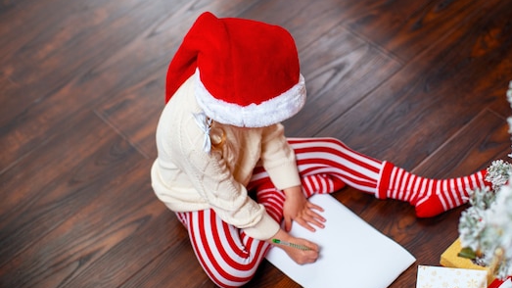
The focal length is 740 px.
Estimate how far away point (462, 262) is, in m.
1.326
